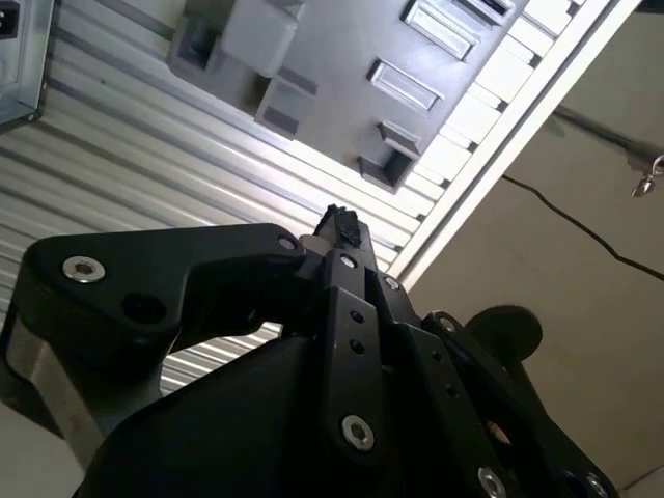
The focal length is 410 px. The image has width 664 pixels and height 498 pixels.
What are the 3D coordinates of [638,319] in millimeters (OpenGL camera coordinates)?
(1186, -273, -1564)

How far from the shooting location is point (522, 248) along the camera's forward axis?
137.5cm

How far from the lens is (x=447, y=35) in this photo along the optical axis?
299 mm

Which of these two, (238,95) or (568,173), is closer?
(238,95)

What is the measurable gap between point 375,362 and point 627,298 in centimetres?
180.6

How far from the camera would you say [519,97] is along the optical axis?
33.6 centimetres

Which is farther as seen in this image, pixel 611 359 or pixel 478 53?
pixel 611 359

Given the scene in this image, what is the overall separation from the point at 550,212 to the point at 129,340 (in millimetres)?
1443

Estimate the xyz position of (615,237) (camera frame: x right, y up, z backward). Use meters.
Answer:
(0.954, 0.037, -1.361)

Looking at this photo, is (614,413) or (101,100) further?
(614,413)

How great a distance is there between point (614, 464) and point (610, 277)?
4.211 ft

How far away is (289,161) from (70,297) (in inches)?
12.30

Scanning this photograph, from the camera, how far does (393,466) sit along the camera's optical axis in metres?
0.07

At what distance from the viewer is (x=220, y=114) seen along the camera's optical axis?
0.34 metres

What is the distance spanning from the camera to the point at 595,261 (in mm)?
1416

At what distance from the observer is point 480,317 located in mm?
1522

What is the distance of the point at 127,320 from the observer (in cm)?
6.5

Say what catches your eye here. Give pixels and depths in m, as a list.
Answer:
- plate (342, 63): 0.314 m
